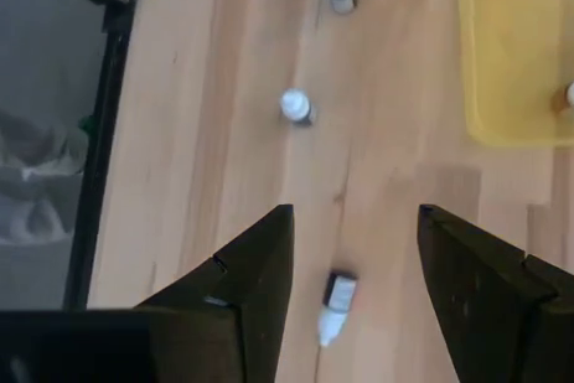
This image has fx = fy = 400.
In this shot, the vertical image direction of the yellow tray at (x=526, y=61) with respect to the small white-capped bottle at (x=334, y=305) is up.
Horizontally, the gripper falls on this side of the yellow tray at (x=526, y=61) in the photo: left
The small white-capped bottle at (x=334, y=305) is placed, relative to the yellow tray at (x=526, y=61), to the left in this shot.
